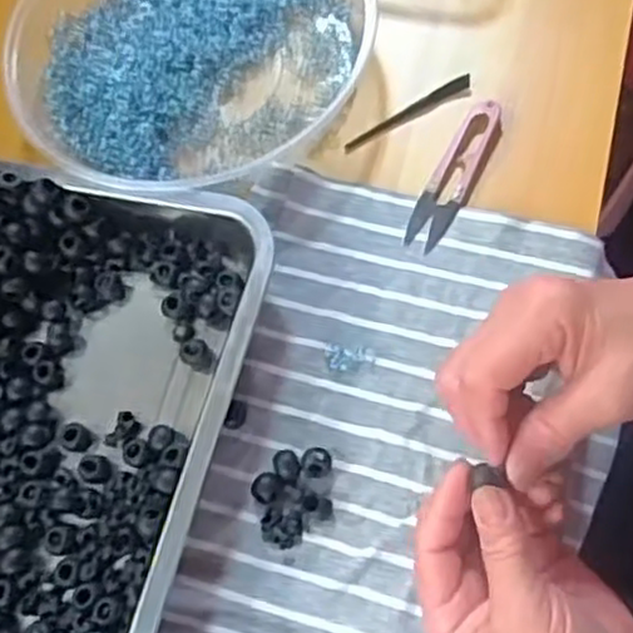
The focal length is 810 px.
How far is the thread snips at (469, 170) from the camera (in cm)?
47.8
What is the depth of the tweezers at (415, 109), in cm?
50.5
